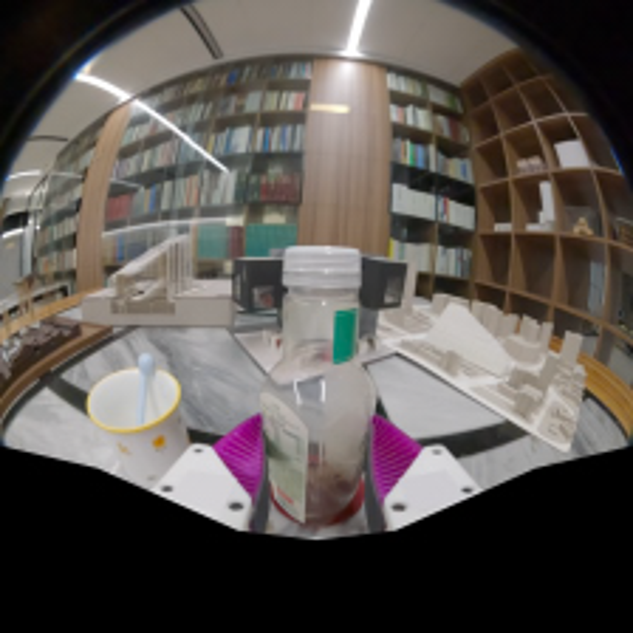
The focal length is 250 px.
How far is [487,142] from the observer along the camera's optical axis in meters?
1.448

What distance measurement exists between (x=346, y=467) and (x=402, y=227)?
279.9cm

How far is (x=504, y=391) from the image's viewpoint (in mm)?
331

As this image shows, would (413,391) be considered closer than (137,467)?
No

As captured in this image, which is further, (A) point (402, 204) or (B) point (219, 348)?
(A) point (402, 204)

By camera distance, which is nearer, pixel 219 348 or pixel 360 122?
pixel 219 348

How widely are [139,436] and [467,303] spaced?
93.2 cm

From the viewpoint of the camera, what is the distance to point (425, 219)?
1.961 metres

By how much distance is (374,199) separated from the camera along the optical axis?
1.886 m

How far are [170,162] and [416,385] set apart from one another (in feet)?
8.584

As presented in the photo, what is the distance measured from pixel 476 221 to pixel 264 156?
2.098 metres

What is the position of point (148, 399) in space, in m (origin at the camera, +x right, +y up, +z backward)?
(-0.163, -0.081, -0.186)

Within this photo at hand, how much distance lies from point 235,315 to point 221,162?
181.4cm

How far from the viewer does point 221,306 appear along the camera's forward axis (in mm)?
615

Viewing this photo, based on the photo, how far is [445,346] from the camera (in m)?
0.536

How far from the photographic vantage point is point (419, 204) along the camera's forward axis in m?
1.903

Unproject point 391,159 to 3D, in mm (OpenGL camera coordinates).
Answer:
(665, 1393, -1811)

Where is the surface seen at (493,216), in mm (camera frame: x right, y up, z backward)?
(1802, 1018, -1879)

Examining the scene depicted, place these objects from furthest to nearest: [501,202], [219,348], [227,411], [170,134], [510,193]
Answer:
[501,202] → [170,134] → [510,193] → [219,348] → [227,411]

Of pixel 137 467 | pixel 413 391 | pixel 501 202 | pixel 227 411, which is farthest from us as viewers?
pixel 501 202

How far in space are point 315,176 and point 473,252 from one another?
1.696 metres

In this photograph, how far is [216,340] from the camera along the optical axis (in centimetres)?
53.2

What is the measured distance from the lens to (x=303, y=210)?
1.902m
